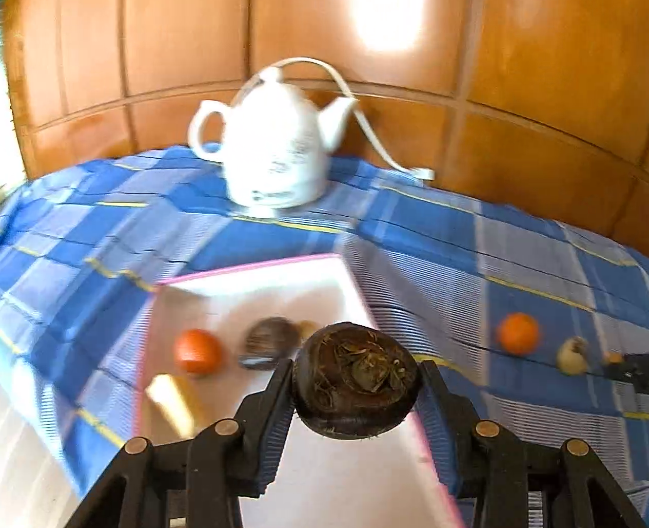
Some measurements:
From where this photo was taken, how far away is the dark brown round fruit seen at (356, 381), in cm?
9.8 cm or so.
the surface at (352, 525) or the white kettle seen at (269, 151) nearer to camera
The surface at (352, 525), by the look of it.
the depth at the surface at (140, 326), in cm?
Around 27.7 cm.
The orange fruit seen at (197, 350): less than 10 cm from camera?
no
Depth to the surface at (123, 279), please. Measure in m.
Depth: 0.310 m.
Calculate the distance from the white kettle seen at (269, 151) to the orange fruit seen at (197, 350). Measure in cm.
roughly 25.9 cm
